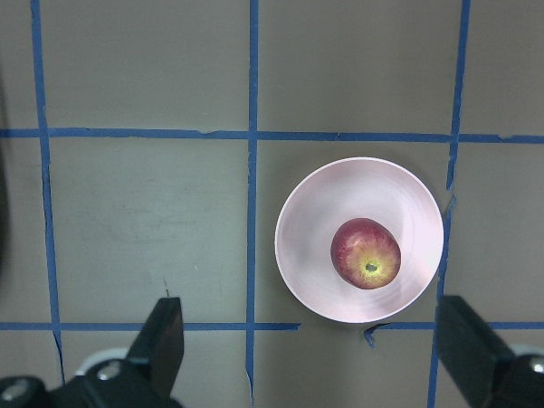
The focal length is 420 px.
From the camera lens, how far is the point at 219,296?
0.520 metres

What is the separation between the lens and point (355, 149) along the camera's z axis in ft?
1.628

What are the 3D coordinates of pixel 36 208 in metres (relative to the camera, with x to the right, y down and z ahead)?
(-0.274, 0.005, 0.496)

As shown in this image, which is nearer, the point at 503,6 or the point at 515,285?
the point at 503,6

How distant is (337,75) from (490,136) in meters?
0.196

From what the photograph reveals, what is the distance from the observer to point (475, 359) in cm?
11.4

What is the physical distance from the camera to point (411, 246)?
1.665 feet

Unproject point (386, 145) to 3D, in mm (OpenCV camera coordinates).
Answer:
(135, -69, 496)

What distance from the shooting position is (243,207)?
50.3 centimetres

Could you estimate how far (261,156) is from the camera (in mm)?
494

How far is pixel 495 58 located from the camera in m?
0.484

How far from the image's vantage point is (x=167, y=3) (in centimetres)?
46.5

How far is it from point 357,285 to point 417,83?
0.791 feet

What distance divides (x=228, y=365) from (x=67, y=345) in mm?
200

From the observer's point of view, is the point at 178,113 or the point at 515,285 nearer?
the point at 178,113

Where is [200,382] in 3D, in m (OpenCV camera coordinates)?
(-0.091, 0.226, 0.537)

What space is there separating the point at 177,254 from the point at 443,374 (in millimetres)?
374

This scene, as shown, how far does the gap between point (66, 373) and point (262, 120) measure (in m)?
0.395

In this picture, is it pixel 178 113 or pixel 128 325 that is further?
pixel 128 325

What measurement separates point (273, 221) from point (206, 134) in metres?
0.128

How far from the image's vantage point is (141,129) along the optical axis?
0.486 metres
